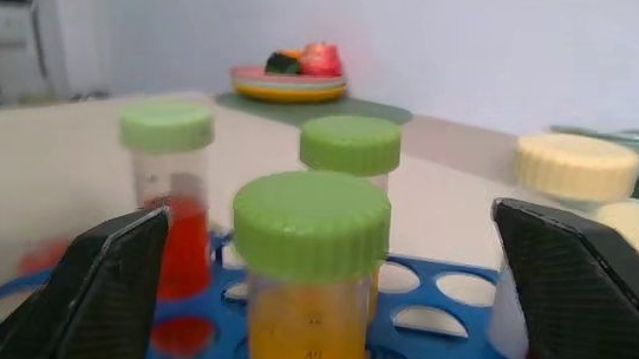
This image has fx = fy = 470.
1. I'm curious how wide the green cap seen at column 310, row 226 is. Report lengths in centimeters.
The green cap seen at column 310, row 226: about 3.3 cm.
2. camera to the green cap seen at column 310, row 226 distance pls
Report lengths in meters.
About 0.094 m.
